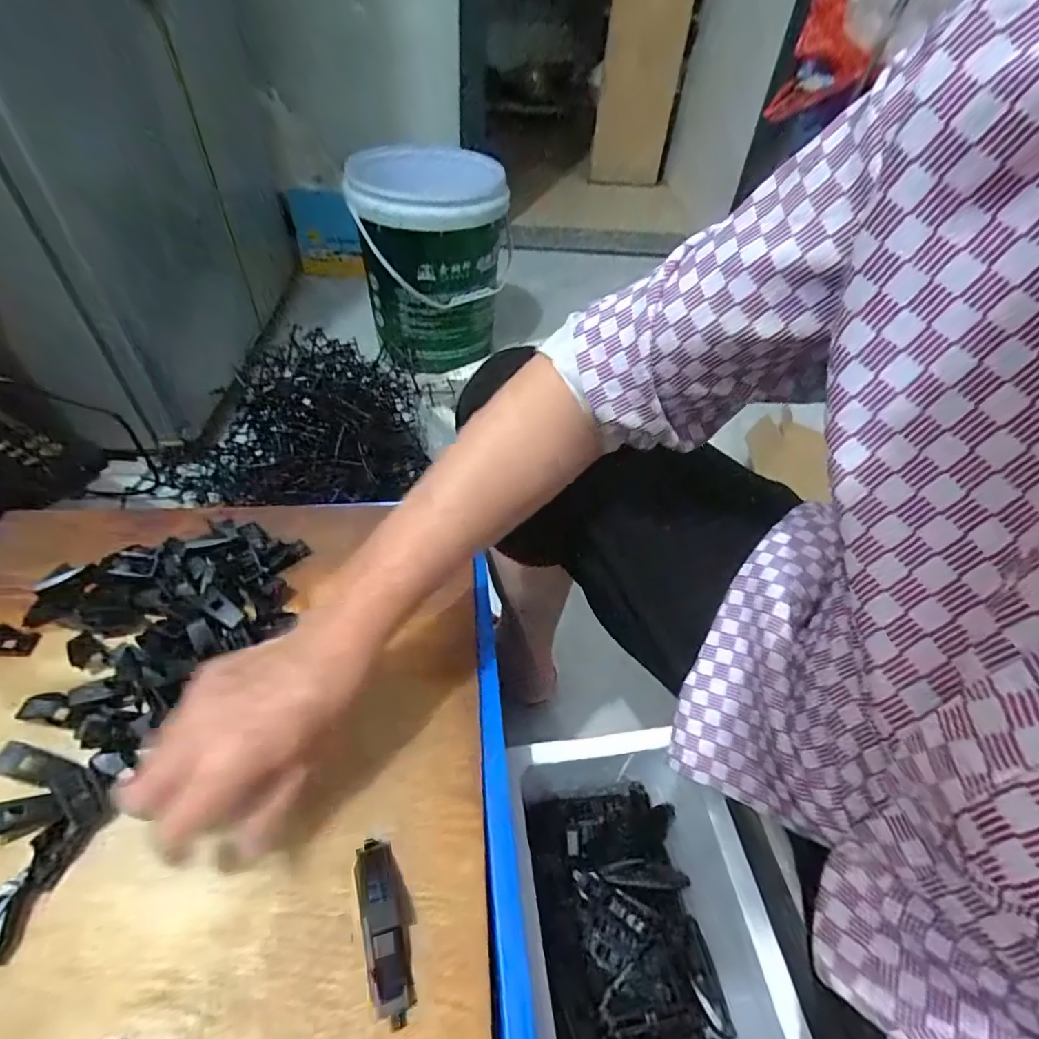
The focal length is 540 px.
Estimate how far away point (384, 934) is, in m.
0.28
